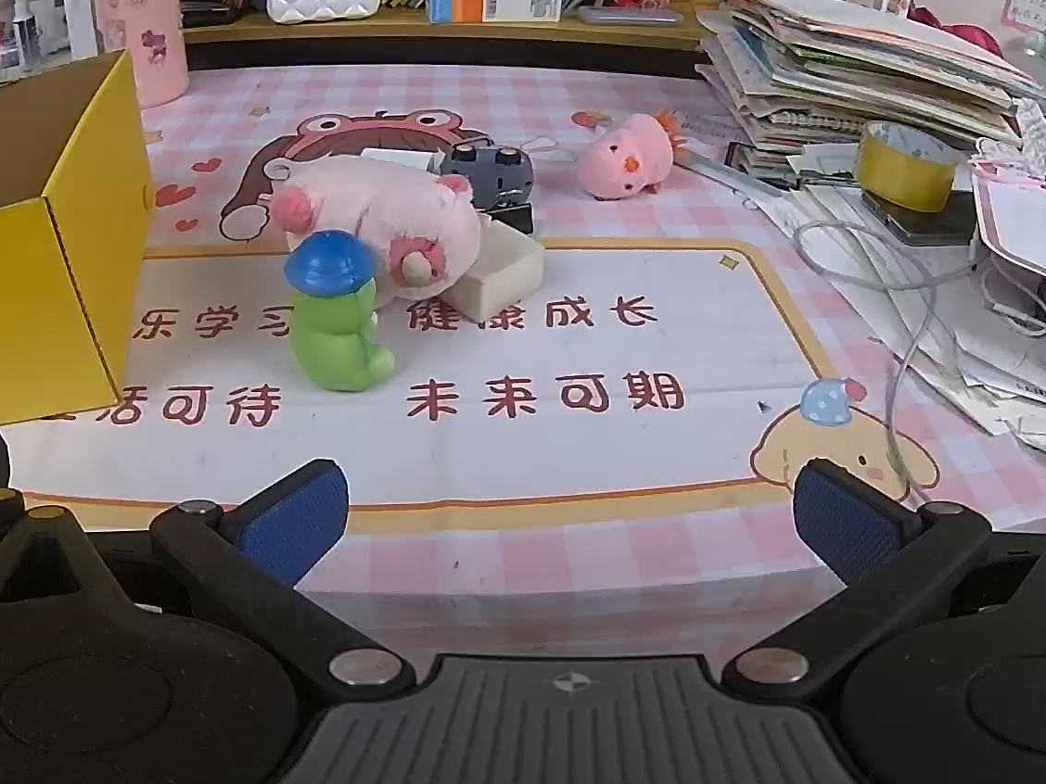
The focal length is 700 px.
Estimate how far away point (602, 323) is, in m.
0.39
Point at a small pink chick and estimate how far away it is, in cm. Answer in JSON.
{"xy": [631, 160], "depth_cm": 48.1}
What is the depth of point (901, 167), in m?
0.50
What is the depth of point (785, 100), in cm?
57.3
